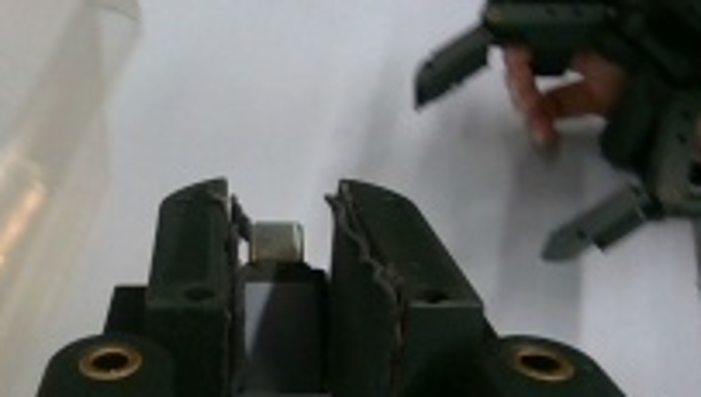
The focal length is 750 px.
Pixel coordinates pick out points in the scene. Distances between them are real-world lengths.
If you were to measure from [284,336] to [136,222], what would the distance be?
11.47 inches

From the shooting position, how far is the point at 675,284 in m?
0.40

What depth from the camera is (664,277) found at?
399 millimetres

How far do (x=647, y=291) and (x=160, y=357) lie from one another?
361mm

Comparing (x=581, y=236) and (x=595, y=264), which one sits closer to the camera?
(x=581, y=236)

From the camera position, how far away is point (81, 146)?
198 mm

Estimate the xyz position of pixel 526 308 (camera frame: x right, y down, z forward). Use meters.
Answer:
(0.081, 0.053, 0.375)

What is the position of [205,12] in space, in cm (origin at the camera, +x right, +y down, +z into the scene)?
(-9.2, -11.8, 46.8)

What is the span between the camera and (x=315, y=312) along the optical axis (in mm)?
96

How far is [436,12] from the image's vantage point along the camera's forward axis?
49.7 cm

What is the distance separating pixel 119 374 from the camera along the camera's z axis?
6.7 centimetres

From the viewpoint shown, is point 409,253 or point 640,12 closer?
point 409,253

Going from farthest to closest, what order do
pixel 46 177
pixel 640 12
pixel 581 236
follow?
pixel 640 12, pixel 581 236, pixel 46 177

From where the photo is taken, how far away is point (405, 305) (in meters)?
0.08

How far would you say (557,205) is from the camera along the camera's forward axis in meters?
0.42

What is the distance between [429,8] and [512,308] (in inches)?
8.47

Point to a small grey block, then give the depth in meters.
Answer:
(274, 243), 0.097 meters

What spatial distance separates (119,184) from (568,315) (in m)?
0.23
